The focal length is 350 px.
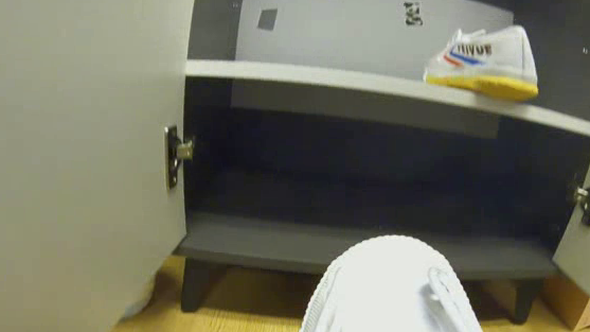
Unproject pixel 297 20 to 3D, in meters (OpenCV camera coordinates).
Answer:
(0.001, -0.281, 0.530)

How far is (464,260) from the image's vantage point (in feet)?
1.095

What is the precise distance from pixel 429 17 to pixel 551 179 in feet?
1.201

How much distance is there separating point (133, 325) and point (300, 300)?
226 mm

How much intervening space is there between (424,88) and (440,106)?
0.299 meters

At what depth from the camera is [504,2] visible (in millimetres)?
476

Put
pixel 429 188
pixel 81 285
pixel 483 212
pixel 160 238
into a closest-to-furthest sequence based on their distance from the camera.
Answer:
pixel 81 285 → pixel 160 238 → pixel 483 212 → pixel 429 188

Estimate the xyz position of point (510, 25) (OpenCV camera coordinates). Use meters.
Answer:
(0.394, -0.306, 0.490)

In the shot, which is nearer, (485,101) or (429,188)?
(485,101)

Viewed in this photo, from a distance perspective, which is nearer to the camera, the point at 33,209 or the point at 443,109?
the point at 33,209

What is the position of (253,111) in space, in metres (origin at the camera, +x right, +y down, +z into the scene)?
(-0.074, -0.110, 0.596)

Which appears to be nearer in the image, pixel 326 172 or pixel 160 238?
pixel 160 238

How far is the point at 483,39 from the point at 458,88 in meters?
0.074

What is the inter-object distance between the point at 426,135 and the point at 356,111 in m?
0.138

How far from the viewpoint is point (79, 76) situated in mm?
156

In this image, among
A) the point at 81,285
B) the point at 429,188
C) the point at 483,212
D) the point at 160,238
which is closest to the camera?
the point at 81,285

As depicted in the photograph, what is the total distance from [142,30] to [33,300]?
8.19 inches

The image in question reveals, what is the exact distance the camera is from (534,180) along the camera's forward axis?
1.477ft

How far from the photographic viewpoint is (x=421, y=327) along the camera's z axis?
0.129 m

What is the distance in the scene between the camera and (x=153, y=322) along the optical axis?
355 millimetres

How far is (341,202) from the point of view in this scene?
1.588 feet

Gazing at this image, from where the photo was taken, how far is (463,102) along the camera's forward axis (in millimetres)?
303

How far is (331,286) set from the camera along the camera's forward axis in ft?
0.536
